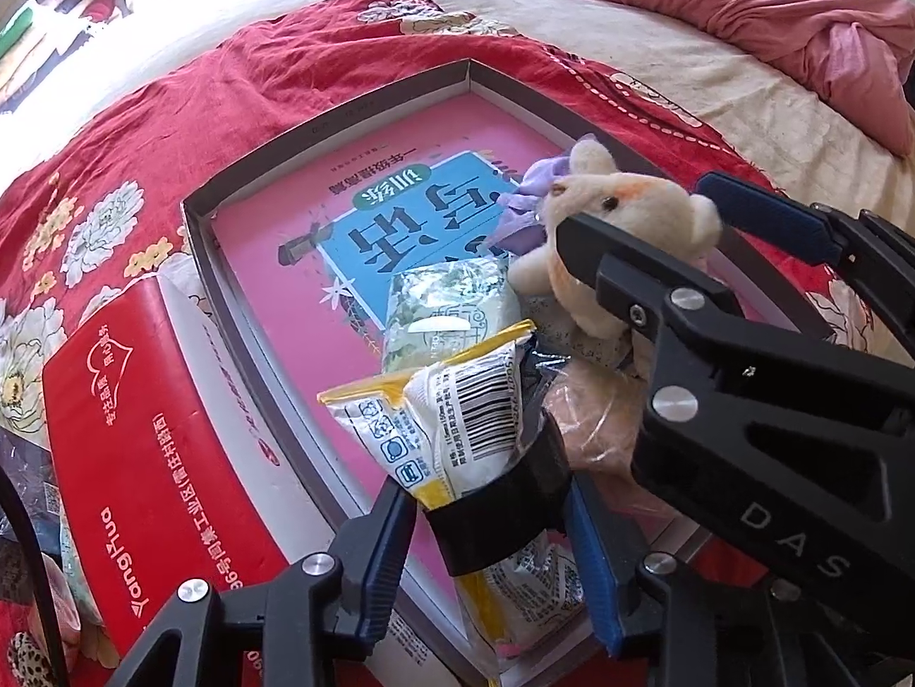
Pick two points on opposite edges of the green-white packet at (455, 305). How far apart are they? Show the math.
True size ≈ 5.1 cm
Opposite edges: (385, 327), (511, 289)
Size in the image = √((511 - 385)² + (327 - 289)²) = 132 px
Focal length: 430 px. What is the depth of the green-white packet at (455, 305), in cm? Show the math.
Depth = focal length × true size / size in the image = 430 × 5.1 / 132 = 16.6 cm
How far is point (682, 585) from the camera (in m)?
0.069
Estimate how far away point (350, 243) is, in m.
0.217
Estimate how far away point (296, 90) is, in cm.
29.3
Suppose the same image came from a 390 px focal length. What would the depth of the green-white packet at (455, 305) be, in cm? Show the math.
Depth = focal length × true size / size in the image = 390 × 5.1 / 132 = 15.1 cm
